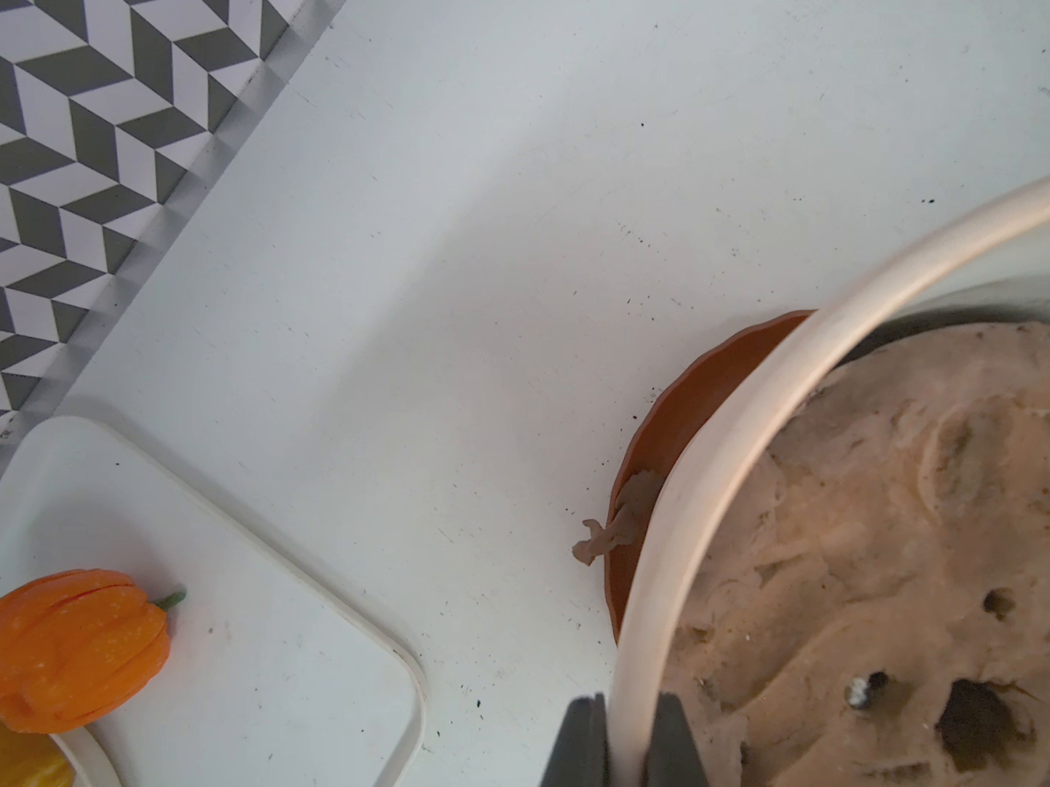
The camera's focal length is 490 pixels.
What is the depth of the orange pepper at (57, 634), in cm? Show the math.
Real size ≈ 6.4 cm
Edge pixels: (26, 584), (106, 713)
Apparent size = √((106 - 26)² + (713 - 584)²) = 152 px
Distance = focal length · real size / apparent size = 490 · 6.4 / 152 = 20.6 cm
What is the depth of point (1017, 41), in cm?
21.5
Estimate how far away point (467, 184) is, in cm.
24.2
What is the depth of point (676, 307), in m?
0.23
